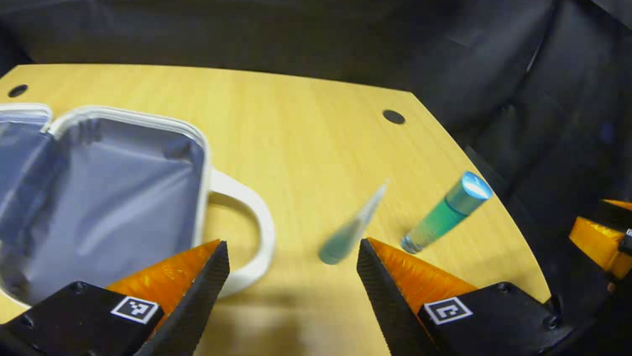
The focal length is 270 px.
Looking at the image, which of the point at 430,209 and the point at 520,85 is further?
the point at 520,85

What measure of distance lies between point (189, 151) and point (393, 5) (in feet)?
1.667

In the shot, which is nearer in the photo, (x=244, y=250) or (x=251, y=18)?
(x=244, y=250)

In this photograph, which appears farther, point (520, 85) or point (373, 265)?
point (520, 85)

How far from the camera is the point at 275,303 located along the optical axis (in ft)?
0.780

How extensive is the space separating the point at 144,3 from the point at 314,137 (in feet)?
1.395

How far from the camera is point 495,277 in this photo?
31.7cm

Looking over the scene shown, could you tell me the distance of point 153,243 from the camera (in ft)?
0.714

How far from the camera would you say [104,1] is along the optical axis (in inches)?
10.24

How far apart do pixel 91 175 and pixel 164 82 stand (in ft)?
0.887

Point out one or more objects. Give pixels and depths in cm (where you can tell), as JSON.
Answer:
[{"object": "tube", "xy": [352, 224]}, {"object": "desk", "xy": [302, 130], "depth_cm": 43.2}, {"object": "bottle", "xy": [446, 212], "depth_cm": 25.9}, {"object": "suitcase", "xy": [101, 197], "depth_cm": 22.0}]

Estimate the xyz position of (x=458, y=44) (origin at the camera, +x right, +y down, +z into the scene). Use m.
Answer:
(0.379, -0.368, 0.530)

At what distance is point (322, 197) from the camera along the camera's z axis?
1.147ft

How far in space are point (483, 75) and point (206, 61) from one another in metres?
0.699

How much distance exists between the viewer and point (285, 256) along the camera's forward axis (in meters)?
0.279

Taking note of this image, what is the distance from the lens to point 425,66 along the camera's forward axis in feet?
1.915

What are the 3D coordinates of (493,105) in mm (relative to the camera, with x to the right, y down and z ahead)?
(531, -215, 636)

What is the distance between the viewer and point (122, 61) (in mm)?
384
